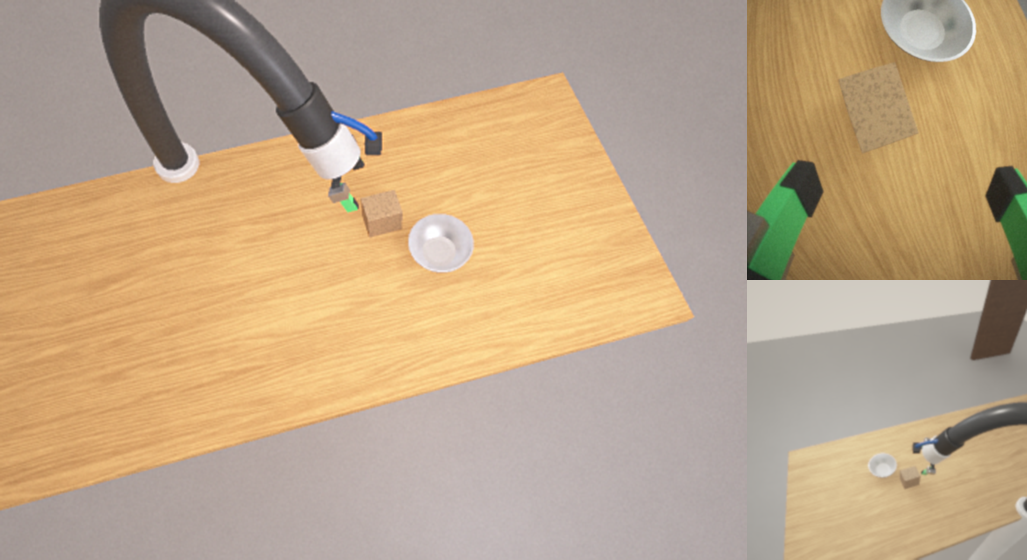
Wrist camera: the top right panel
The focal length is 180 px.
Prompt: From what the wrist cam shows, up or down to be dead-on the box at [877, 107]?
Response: up

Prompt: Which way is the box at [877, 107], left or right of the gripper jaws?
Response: left

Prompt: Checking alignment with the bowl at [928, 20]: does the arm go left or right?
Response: right

